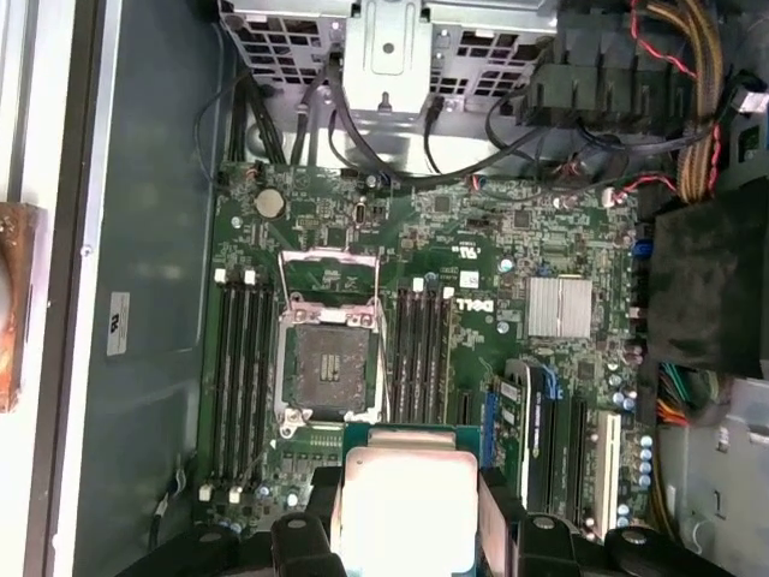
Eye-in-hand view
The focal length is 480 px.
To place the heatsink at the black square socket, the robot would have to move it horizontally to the left in the image.
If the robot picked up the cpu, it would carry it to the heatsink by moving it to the right in the frame.
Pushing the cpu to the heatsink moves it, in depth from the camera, farther
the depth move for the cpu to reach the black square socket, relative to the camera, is farther
